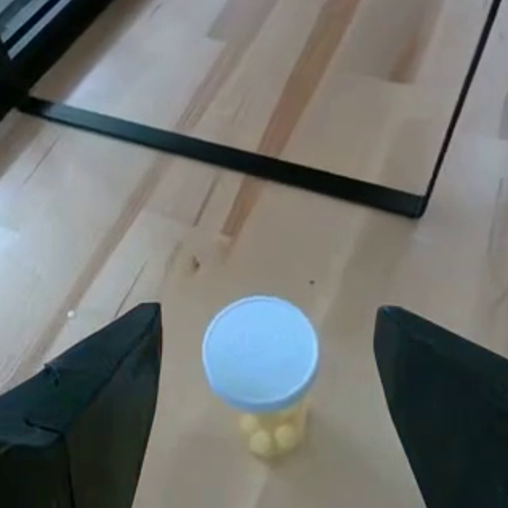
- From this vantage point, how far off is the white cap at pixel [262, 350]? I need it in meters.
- 0.115 m
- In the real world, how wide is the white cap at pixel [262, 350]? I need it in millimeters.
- 26 mm
